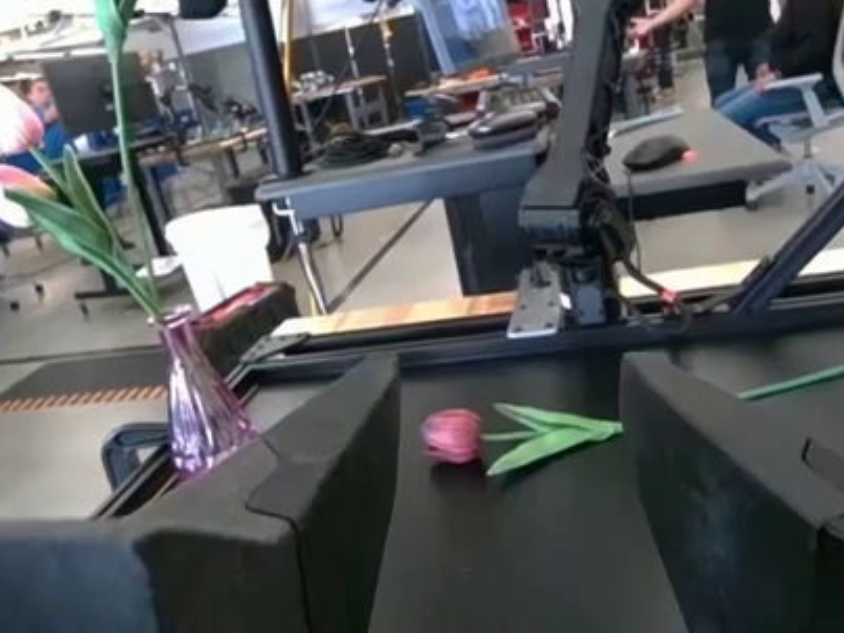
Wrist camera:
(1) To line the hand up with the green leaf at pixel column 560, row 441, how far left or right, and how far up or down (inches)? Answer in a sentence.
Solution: In the plane normal to the approach direction, the tool must move to align with the green leaf at pixel column 560, row 441 by 2.7 in to the right and 9.3 in down.
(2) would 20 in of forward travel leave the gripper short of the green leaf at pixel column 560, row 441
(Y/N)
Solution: N
